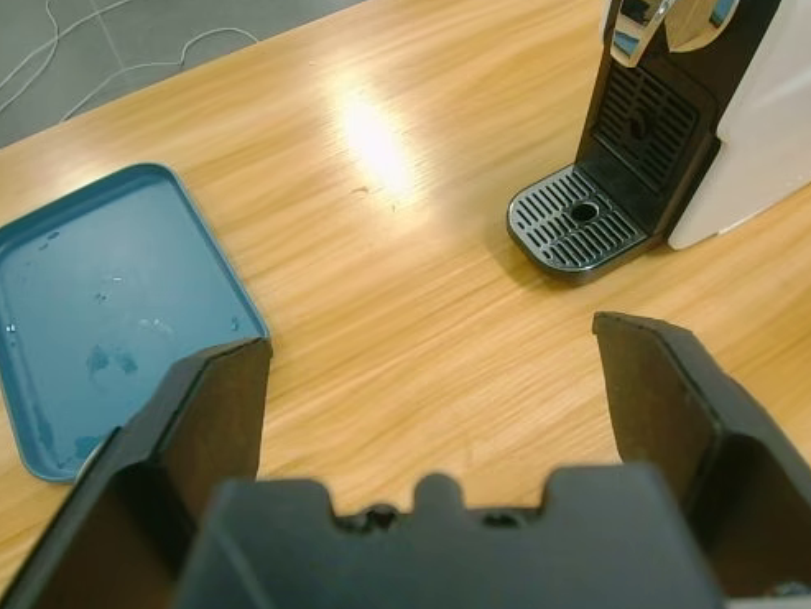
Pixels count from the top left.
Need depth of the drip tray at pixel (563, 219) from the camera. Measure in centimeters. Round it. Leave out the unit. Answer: 35
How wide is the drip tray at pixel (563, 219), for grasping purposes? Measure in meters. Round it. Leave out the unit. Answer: 0.08
